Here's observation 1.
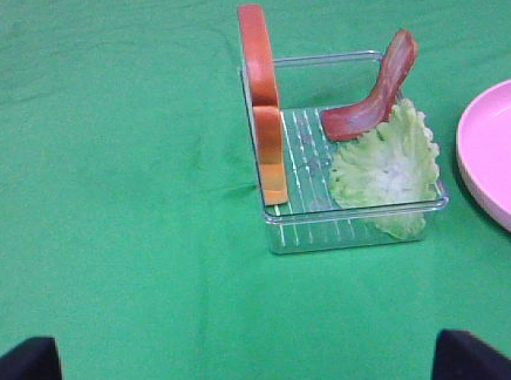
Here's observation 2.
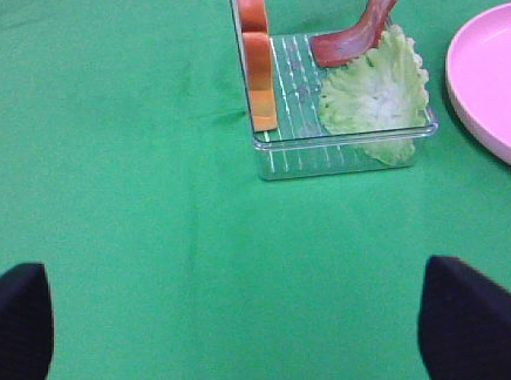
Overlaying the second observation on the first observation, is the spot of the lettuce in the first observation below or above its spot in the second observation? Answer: below
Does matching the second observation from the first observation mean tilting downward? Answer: yes
